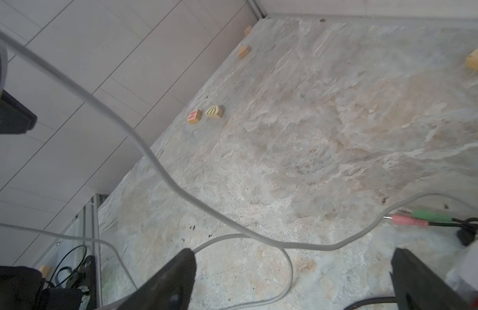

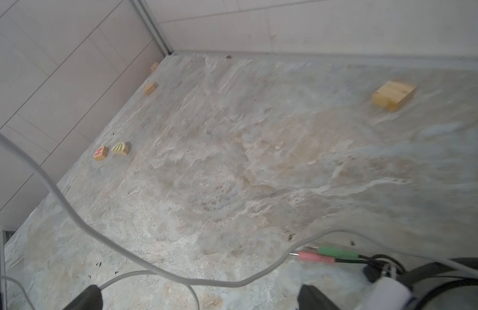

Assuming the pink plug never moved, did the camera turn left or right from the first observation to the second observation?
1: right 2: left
1

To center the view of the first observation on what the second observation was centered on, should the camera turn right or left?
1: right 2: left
1

